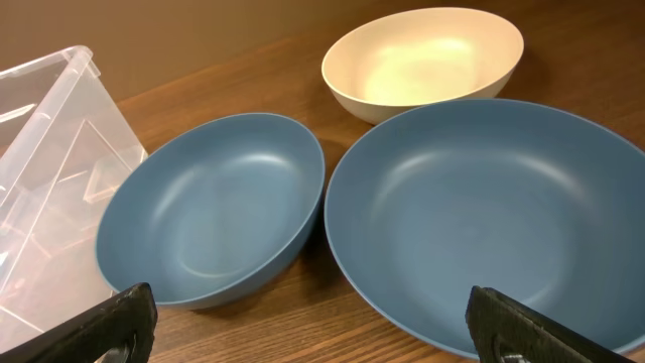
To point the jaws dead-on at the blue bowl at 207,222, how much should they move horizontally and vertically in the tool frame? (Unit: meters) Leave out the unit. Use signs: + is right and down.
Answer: -0.108, 0.094
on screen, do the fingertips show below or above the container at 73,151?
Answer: below
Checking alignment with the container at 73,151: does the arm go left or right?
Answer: left
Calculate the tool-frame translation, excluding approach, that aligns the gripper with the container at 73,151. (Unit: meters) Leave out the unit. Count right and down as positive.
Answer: -0.213, 0.022
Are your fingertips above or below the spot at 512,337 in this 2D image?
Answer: above
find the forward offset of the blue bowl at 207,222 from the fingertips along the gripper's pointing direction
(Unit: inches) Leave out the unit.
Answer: 7.6
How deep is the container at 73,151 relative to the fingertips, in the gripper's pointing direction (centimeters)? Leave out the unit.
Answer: 18.9
